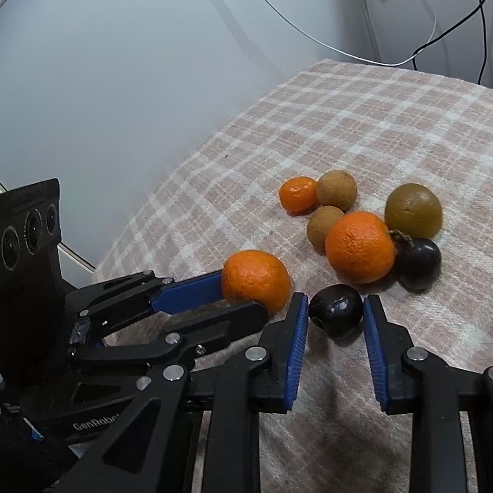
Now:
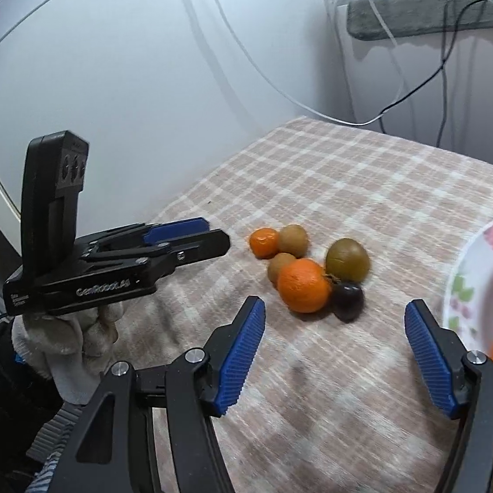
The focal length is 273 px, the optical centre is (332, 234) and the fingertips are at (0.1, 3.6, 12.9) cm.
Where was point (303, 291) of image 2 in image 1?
[364, 255]
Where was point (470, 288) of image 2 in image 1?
out of view
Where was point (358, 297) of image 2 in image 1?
[435, 260]
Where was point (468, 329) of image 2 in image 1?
out of view
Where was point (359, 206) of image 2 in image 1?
[413, 147]
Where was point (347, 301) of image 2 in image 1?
[419, 266]
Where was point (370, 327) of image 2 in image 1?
[447, 299]
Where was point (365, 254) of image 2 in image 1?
[438, 203]
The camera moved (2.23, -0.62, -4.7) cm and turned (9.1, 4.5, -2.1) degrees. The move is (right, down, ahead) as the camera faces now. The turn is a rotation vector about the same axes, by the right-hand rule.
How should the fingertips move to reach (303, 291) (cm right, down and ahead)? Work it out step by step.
In image 1: (364, 255)
Lens distortion: small
Corrected for the turn = (364, 255) rotated by (-9.1, -4.5, 2.1) degrees = (341, 300)
Disparity in x = 341 - 303 = 38 px
Pixels from centre = 341 - 332 = 9 px
Depth = (focal length · move right - pixels from centre · move ahead) / disparity = (273 · 2.23 - 9 · (-4.7)) / 38 = (608.79 - (-42.3)) / 38 = 651.09 / 38 = 17.1 cm
Right of the camera = (x - centre x) · depth / focal length = (303 - 332) · 17.1 / 273 = -1.8 cm
Down from the camera = (y - centre y) · depth / focal length = (291 - 234) · 17.1 / 273 = 3.6 cm
From the fingertips = (right, down, depth) - fingertips = (-1.8, 3.6, 17.1) - (0.1, 3.6, 12.9) = (-1.9, 0.0, 4.2) cm
Would closing now pinch that exact spot? no
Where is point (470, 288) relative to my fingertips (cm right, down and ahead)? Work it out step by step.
In image 1: out of view, so can't triangulate
Estimated depth ≈ 14.6 cm
Right of the camera ≈ 8.3 cm
Down from the camera ≈ 3.3 cm
From the fingertips = (right, down, depth) - fingertips = (8.3, 3.3, 14.6) - (0.1, 3.6, 12.9) = (8.2, -0.3, 1.7) cm
Would closing now pinch that exact spot? no
